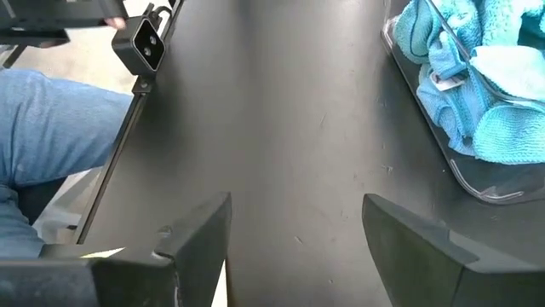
So how far away from us is the surface at (341, 22) in this picture (centimeters)? Answer in JSON.
Answer: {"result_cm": 33.1}
Estimate depth: the surface at (238, 208). Use centimeters. Answer in JSON.
Answer: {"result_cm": 23.6}
Give me the depth of the surface at (287, 190). Use centimeters. Answer in JSON.
Answer: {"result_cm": 23.9}
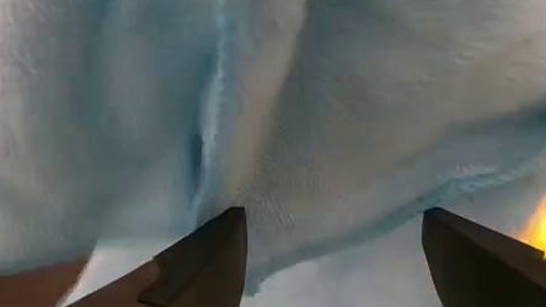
So how far away from us is the surface at (190, 276) in this picture (centimeters)? Answer in JSON.
Answer: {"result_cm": 6.9}
Estimate depth: the surface at (231, 282). Use centimeters. Answer in JSON.
Answer: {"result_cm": 9.1}
Give me the depth of the surface at (475, 286). Use centimeters. Answer in JSON.
Answer: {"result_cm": 7.7}
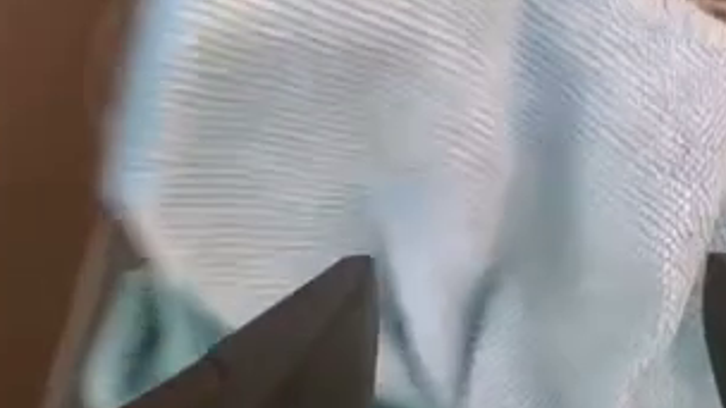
So how far away from us is the surface at (17, 373) in this picture (centimeters)? Answer in JSON.
Answer: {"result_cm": 26.8}
Estimate depth: the surface at (65, 215). Use centimeters. Answer in JSON.
Answer: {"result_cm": 28.0}
Give me the depth of the surface at (240, 273). Use centimeters. Answer in JSON.
Answer: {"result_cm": 16.5}
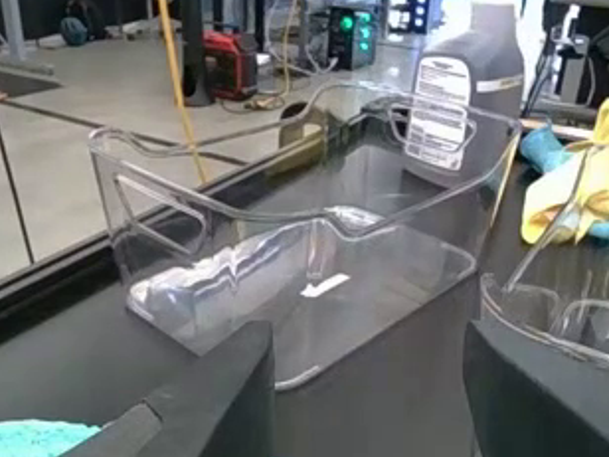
So how far away from us is the surface at (50, 202) in this picture (centimeters)? Answer in JSON.
Answer: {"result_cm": 271.5}
Estimate depth: the surface at (214, 64). Use centimeters. Answer in JSON.
Answer: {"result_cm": 437.9}
Give me the depth of the surface at (76, 2). Use centimeters. Answer in JSON.
Answer: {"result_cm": 538.6}
